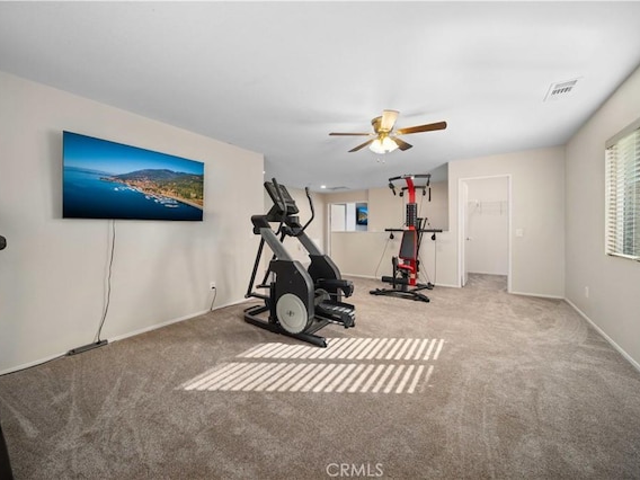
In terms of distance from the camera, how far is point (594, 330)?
3093mm

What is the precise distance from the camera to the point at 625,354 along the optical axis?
96.8 inches

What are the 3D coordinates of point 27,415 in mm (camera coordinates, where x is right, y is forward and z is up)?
(-1784, 1602, -1065)

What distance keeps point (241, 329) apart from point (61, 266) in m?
1.77

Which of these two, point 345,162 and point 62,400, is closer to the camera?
point 62,400

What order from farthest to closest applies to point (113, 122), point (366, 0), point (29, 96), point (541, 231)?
point (541, 231)
point (113, 122)
point (29, 96)
point (366, 0)

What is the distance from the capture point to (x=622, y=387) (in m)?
2.04

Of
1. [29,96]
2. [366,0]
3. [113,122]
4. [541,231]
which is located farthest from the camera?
[541,231]

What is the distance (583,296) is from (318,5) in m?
4.31

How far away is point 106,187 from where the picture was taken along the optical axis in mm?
2587

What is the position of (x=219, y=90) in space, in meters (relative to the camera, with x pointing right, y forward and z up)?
(-0.92, 2.46, 1.35)

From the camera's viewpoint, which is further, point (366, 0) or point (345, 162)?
point (345, 162)

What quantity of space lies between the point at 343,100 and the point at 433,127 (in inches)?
35.4

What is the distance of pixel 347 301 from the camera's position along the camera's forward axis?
4.37m

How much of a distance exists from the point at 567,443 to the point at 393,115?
2.62 m

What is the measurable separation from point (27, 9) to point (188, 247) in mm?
2392

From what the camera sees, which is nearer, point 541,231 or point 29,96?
point 29,96

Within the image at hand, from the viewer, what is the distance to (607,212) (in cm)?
287

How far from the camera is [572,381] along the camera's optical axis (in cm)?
210

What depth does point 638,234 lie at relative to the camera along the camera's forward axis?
239cm

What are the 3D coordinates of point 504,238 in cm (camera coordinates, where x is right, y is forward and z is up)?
(450, 704, 5)

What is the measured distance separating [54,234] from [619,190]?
16.9 feet

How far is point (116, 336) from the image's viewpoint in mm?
2732
